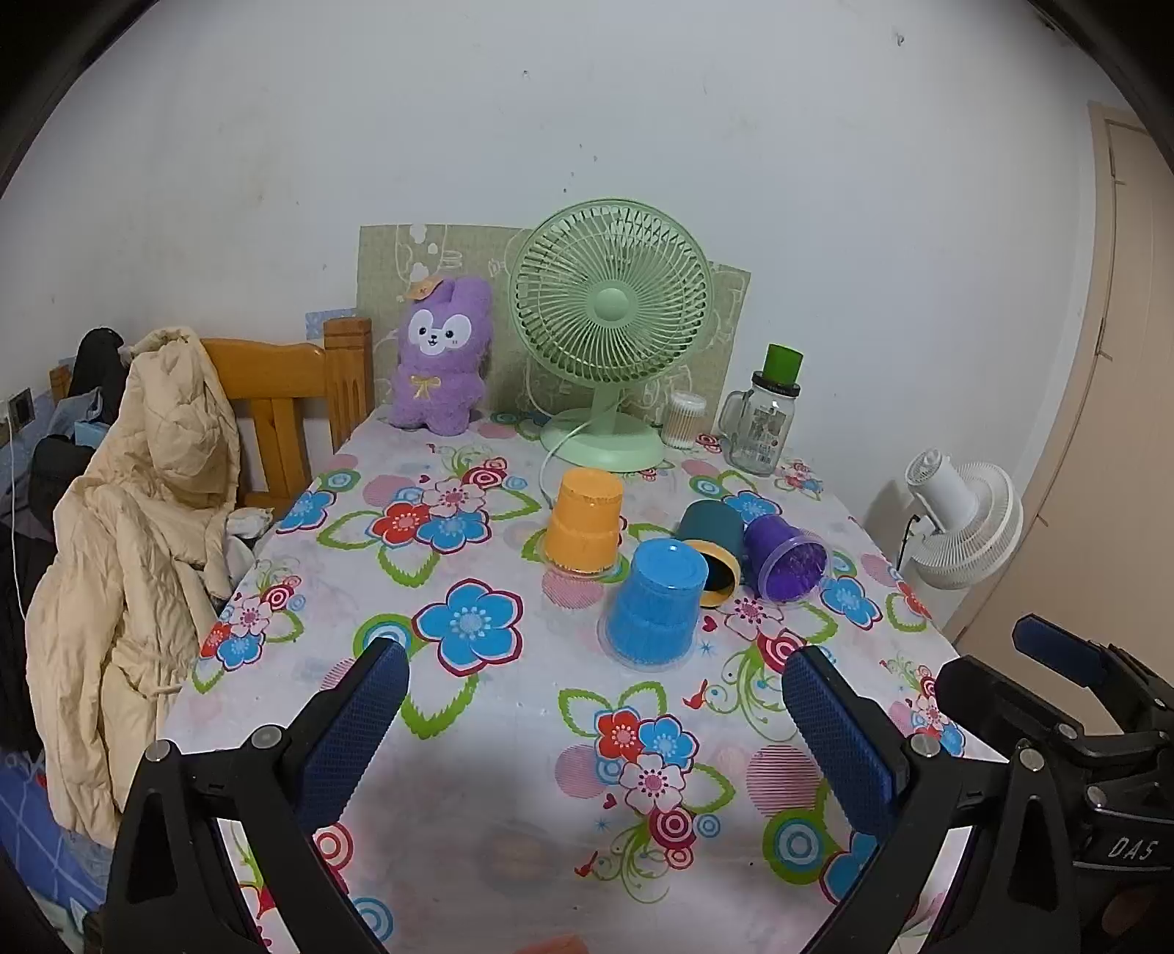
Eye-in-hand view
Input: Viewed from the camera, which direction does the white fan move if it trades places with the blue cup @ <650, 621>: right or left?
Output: left
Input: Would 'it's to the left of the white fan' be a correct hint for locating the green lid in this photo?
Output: yes
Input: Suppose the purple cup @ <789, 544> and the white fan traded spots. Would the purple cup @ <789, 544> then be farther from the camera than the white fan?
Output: yes
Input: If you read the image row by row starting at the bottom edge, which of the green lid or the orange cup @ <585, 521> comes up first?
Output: the orange cup
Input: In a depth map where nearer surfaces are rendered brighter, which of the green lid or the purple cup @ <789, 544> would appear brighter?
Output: the purple cup
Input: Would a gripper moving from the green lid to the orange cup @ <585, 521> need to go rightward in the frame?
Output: no
